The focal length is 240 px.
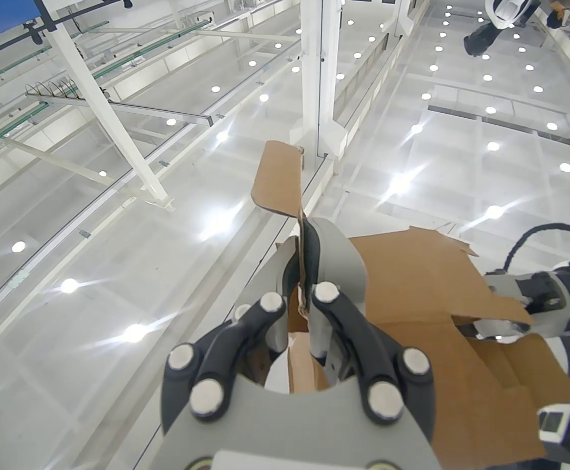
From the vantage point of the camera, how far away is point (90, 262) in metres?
3.701

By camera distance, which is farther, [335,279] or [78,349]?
[78,349]

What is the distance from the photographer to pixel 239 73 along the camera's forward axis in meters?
5.798

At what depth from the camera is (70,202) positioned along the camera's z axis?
3901mm

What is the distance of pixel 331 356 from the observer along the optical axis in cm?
8.5

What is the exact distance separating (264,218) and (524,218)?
4.380 metres

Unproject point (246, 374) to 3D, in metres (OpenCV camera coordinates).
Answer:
(-0.011, 0.043, 0.075)

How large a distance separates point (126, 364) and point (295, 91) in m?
6.602

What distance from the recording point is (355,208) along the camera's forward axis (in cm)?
482.0

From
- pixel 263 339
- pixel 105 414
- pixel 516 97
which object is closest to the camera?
pixel 263 339

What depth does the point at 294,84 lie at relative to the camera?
618.2cm

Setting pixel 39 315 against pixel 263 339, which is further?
pixel 39 315

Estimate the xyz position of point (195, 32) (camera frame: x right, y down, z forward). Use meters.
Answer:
(-1.997, -4.565, 5.238)

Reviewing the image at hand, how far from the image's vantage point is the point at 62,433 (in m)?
2.791

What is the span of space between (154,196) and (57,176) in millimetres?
1786

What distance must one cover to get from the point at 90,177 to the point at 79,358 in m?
2.782

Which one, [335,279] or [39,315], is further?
[39,315]

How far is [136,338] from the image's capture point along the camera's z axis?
135.68 inches

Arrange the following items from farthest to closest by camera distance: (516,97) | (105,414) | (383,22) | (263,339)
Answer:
(383,22) → (516,97) → (105,414) → (263,339)

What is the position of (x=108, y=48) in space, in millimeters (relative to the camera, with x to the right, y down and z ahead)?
(-3266, -3460, 4231)

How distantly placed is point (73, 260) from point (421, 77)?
8258 mm

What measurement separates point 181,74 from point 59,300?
5.079 metres

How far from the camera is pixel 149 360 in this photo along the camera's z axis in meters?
3.403
